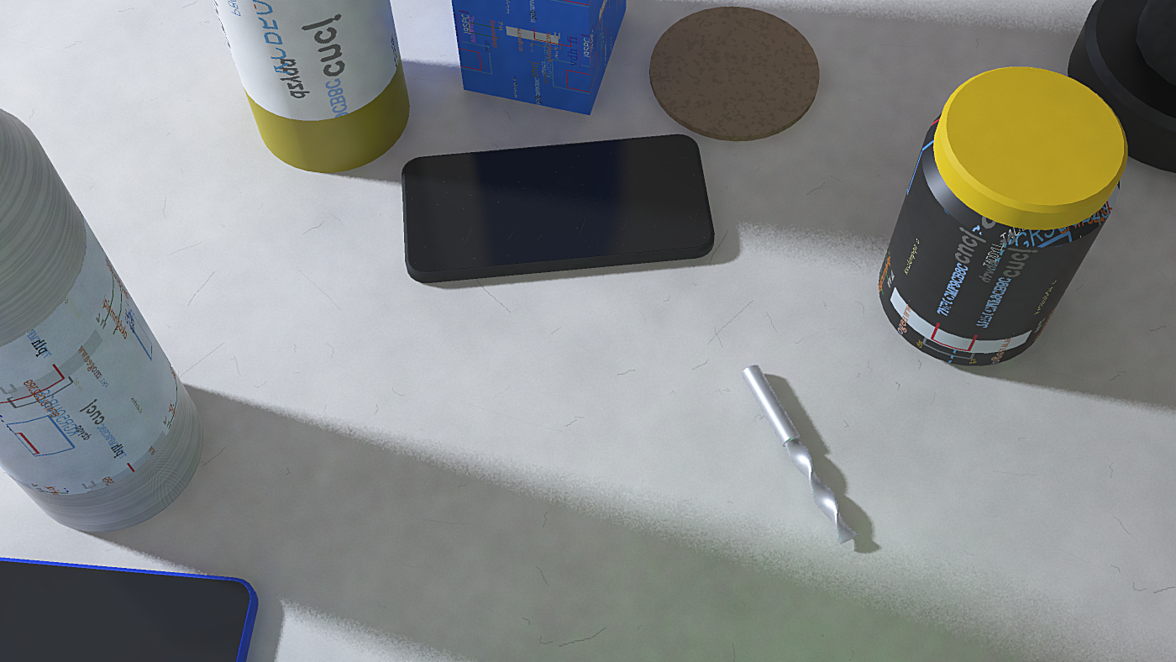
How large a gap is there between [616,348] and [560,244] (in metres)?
0.06

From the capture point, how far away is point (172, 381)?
0.53 meters

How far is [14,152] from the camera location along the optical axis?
39.9cm

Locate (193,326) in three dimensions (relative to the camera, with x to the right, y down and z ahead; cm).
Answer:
(-17.9, -0.2, 59.8)

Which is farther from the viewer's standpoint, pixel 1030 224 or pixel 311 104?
pixel 311 104

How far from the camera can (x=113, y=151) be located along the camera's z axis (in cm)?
64.9

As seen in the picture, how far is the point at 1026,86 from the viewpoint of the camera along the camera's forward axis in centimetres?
51.0

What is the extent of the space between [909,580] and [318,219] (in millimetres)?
315

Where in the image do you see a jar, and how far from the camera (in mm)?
(1000,213), 489 mm

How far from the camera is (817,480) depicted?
1.808 feet

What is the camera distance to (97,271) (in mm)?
449

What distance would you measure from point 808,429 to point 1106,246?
0.17 metres

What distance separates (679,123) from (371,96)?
0.500ft

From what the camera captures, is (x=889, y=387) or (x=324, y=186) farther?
(x=324, y=186)

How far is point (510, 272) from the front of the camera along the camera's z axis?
606 mm

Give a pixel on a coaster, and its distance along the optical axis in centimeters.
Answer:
(734, 73), 66.5 centimeters

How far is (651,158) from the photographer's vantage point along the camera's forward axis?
0.63 meters

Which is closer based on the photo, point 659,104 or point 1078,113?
point 1078,113

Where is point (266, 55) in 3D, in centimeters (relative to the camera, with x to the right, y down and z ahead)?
(-13.9, -12.0, 57.1)
